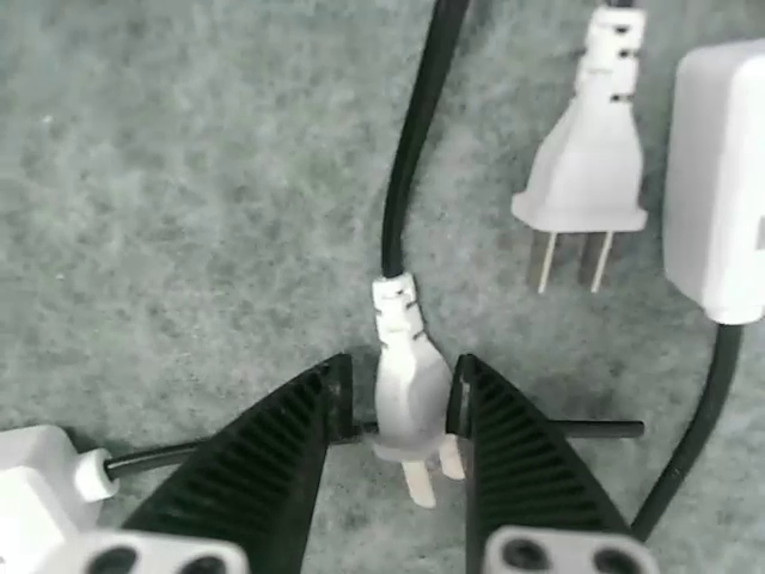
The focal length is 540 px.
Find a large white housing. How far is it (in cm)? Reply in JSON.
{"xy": [723, 179], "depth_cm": 9.9}
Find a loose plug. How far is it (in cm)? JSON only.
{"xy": [585, 175], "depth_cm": 10.1}
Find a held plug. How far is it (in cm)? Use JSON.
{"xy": [409, 384], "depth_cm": 12.2}
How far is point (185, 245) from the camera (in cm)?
11.1
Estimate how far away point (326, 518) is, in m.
0.145
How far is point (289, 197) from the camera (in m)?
0.110
